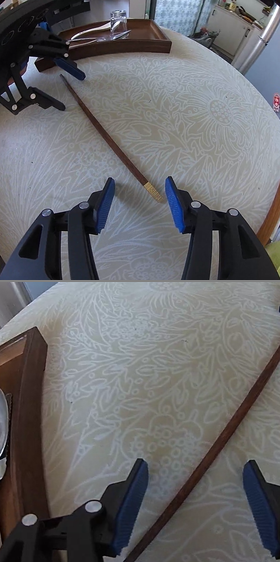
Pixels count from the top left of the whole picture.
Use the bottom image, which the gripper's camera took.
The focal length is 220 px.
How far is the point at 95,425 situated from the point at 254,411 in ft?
0.361

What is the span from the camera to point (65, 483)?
143 millimetres

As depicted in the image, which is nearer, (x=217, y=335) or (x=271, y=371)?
(x=271, y=371)

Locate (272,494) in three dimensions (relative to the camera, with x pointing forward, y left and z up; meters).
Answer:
(0.077, -0.053, -0.032)

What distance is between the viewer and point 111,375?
0.175 m

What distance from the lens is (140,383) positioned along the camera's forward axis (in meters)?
0.164

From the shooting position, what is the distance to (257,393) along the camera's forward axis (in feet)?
0.450

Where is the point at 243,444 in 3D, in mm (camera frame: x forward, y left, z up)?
(126, -63, -14)

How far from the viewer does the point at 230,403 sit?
0.140 meters

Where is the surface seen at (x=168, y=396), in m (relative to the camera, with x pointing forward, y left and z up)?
(0.154, -0.019, 0.018)

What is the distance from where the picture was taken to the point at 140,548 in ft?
0.373

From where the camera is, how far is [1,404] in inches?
5.48

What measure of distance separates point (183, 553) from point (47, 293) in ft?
1.230

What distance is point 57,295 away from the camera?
0.279 meters

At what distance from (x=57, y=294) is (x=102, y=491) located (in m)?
0.293

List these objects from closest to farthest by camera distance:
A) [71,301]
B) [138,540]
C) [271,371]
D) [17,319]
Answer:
[138,540]
[271,371]
[71,301]
[17,319]

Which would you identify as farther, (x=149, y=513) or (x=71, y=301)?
(x=71, y=301)

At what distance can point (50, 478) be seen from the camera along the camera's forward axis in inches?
5.78

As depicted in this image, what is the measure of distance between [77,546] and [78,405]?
120 mm

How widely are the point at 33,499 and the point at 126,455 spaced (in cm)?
6.9

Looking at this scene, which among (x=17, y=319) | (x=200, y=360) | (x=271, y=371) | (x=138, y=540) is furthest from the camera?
(x=17, y=319)

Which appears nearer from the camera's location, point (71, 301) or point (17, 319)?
point (71, 301)

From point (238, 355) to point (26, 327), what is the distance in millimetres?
267
